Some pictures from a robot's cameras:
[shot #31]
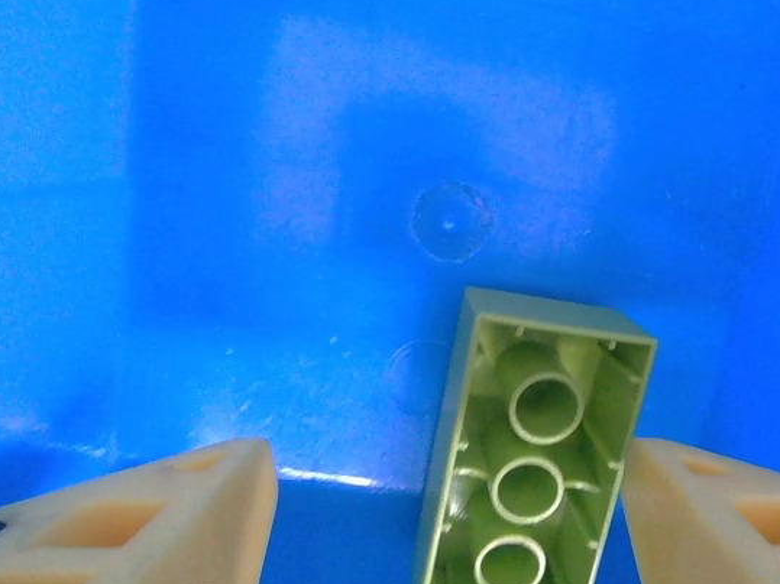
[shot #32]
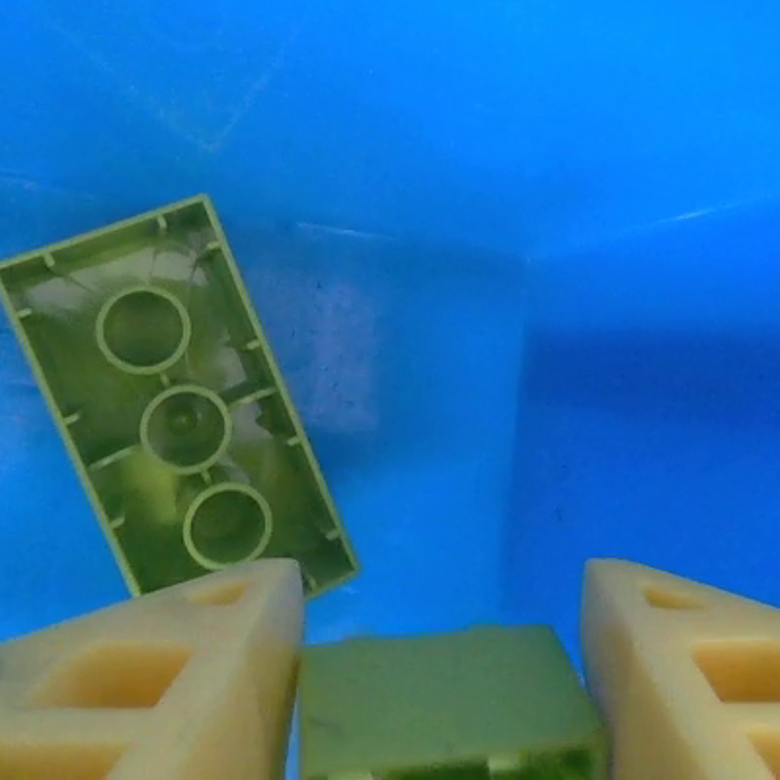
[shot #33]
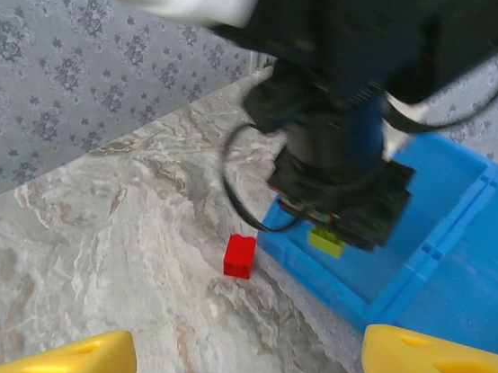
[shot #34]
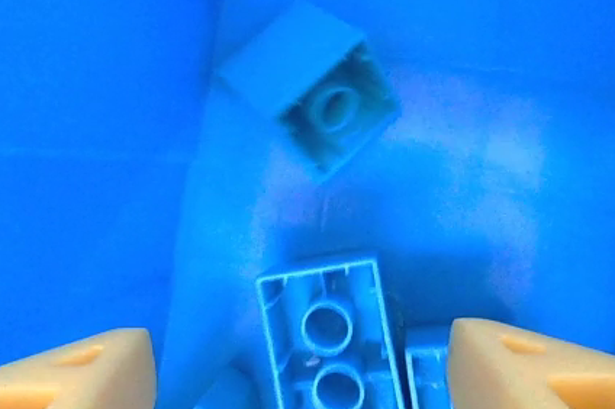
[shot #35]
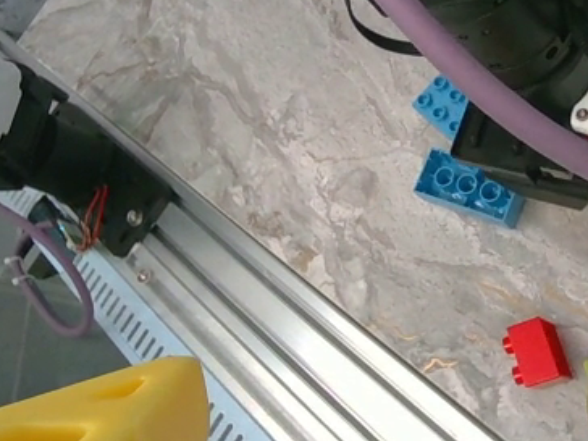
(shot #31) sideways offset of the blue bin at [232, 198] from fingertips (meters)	left: 0.042
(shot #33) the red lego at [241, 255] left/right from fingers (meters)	left: 0.004
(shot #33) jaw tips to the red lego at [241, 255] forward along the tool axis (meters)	0.270
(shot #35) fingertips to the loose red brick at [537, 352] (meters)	0.254
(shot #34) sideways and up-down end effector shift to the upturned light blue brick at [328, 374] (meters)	right: 0.008, then down: 0.047
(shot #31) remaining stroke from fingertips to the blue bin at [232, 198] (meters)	0.034
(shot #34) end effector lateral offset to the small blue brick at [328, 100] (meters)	right: 0.009
